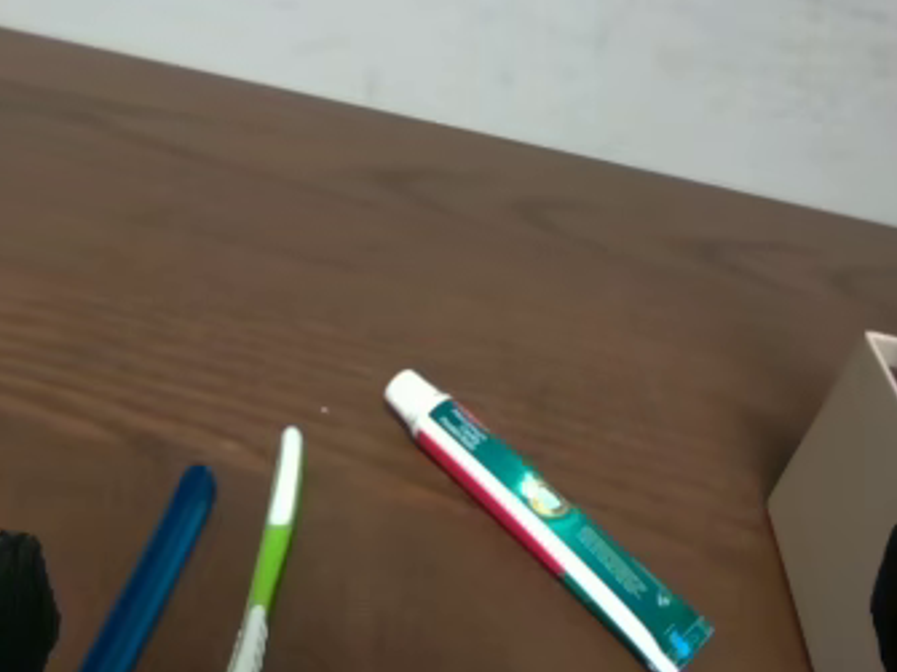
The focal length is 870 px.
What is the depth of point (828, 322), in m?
0.495
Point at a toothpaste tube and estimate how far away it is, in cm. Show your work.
Position in the image: (646, 614)
Opposite edges: (399, 373), (689, 655)
Span in the image = sqrt((689 - 399)^2 + (655 - 373)^2) = 405 px
True span ≈ 14.4 cm
Distance = focal length * true span / span in the image = 870 * 14.4 / 405 = 30.9 cm
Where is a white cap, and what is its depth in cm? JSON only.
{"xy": [416, 397], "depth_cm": 34.0}
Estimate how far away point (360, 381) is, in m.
0.370
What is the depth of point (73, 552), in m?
0.274
